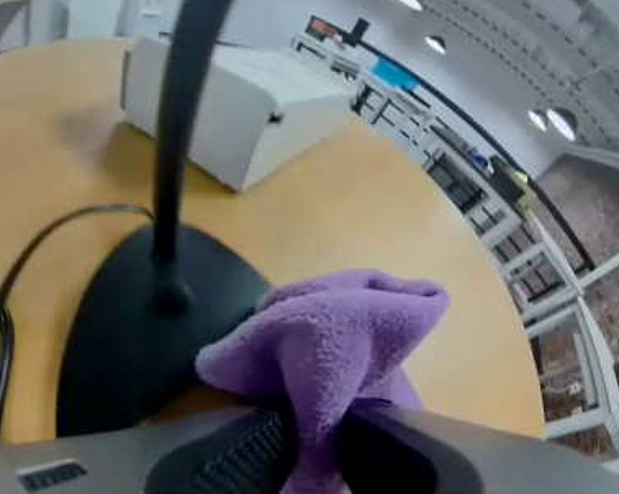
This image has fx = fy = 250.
Prompt: how far away is the cloth @ (316, 355) from the camera in this shot
No need to be exact.
Response: 8 centimetres.

Prompt: Say how far the spot at pixel (275, 182) is from the cloth @ (316, 355). No need to be exact.
Response: 19 centimetres.

Prompt: Tell me the distance from the viewpoint to the spot at pixel (118, 128). No need to be exact.
Response: 19 centimetres.

Prompt: Ranking the spot at pixel (334, 378) and the spot at pixel (275, 182) by distance from the camera, which comes out farther?
Response: The spot at pixel (275, 182).

Prompt: Measure the straight-line distance from the spot at pixel (523, 259) to the spot at pixel (280, 329). No need to be exact.
Response: 199 centimetres.

Prompt: Less than 73 centimetres from the camera: is that where the spot at pixel (531, 226) is? Answer yes or no.
Response: No.

Prompt: how far away is the spot at pixel (272, 208) from the camera in this shot
No need to be exact.
Response: 22 centimetres.

Prompt: Quick check: how far is the spot at pixel (334, 378) from the spot at pixel (531, 226)? No need to be exact.
Response: 234 centimetres.

